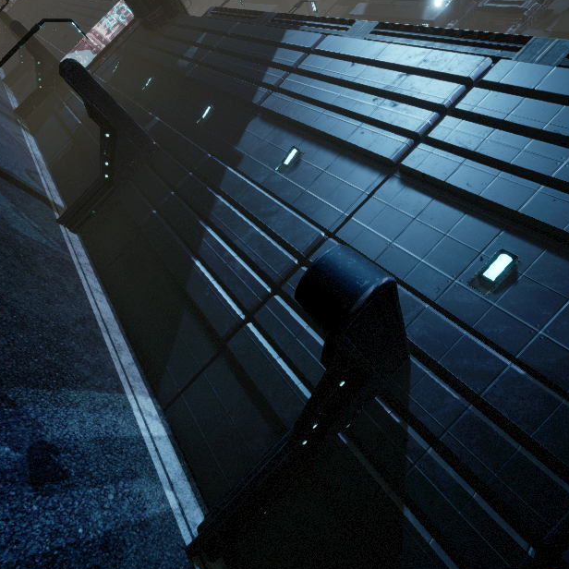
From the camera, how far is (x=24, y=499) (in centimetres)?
374

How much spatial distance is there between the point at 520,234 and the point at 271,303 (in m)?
5.16

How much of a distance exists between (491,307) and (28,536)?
7.50m

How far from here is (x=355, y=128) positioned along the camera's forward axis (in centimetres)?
816

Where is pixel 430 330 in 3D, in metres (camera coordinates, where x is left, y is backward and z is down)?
(-2.66, -5.40, 0.83)

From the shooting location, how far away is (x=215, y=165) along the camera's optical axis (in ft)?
32.9

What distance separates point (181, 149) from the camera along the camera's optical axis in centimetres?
1135

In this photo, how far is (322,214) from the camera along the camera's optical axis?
25.2 feet

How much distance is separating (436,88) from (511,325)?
623 cm

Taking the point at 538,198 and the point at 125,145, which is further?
the point at 125,145

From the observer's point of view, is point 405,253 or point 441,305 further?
point 405,253

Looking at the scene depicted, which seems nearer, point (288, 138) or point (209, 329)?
point (209, 329)

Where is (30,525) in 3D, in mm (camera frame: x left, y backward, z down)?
(3111, -3590, 2952)

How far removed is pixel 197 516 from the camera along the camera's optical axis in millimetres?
5570

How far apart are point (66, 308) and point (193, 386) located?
12.8 ft

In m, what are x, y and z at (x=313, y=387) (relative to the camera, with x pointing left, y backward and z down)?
(-0.57, -5.83, 2.03)

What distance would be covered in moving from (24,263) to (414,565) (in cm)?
1044

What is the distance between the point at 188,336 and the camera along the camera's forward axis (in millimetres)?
7817

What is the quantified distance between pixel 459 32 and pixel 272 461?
12169 millimetres

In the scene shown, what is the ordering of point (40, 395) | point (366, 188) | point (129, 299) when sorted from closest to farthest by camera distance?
point (40, 395)
point (366, 188)
point (129, 299)

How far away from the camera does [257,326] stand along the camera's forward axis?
7.11m

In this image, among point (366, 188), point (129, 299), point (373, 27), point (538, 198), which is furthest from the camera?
point (373, 27)

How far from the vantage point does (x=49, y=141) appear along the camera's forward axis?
18434mm
